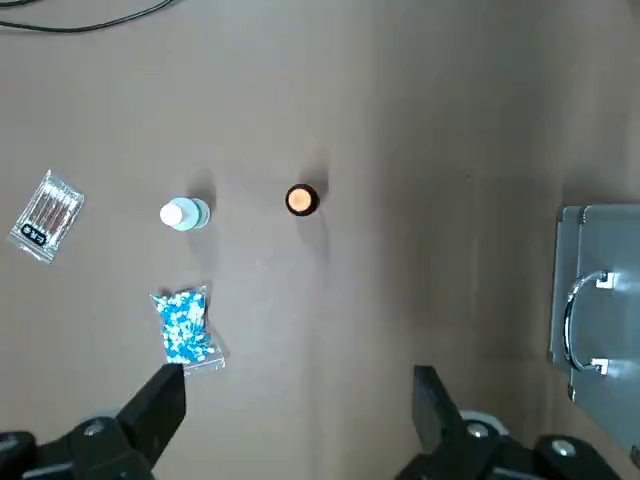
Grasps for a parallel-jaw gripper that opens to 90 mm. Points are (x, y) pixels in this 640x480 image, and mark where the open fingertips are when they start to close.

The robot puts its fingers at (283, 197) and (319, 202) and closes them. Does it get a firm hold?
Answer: Yes

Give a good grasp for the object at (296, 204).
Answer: [[295, 221], [307, 179]]

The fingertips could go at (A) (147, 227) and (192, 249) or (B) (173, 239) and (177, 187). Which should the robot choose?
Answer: B

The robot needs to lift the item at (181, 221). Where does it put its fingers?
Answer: [[175, 232], [186, 196]]

